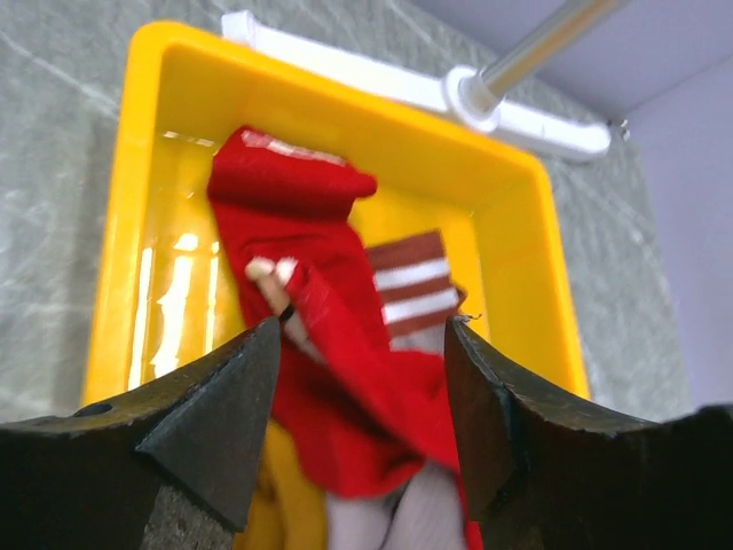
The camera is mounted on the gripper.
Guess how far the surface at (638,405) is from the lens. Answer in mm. It's about 390 millimetres away.
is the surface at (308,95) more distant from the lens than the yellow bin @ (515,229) no
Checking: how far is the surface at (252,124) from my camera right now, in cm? Its depth is about 23.1 centimetres.
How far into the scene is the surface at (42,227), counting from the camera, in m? Maybe 0.192 metres.
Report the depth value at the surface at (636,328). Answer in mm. Roughly 423 millimetres.
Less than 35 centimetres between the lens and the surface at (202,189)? yes
